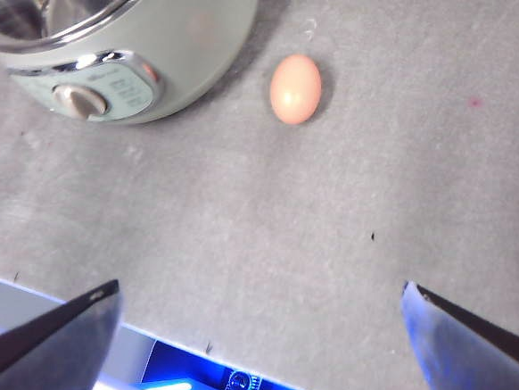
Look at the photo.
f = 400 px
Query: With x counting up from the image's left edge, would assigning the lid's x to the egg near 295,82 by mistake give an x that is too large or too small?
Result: too small
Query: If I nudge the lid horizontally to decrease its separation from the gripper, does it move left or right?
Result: right
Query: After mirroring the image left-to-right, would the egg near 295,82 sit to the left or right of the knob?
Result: left
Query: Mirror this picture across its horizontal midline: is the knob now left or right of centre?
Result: left
